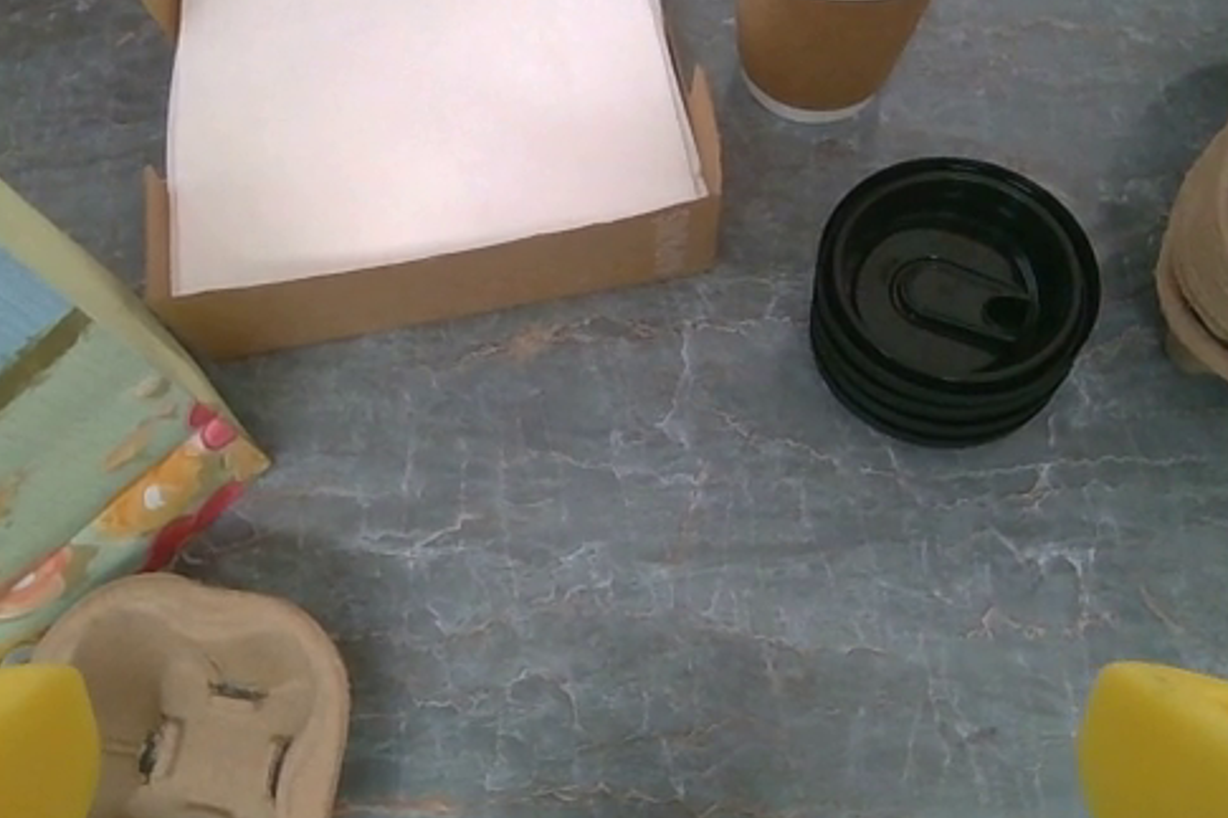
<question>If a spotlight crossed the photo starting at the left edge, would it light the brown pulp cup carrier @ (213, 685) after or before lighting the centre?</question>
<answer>before</answer>
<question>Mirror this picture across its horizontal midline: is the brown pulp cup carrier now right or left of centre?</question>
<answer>left</answer>
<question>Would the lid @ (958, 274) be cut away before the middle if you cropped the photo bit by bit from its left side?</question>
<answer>no</answer>
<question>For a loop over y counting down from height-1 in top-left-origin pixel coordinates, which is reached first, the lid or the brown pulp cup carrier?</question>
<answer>the brown pulp cup carrier</answer>
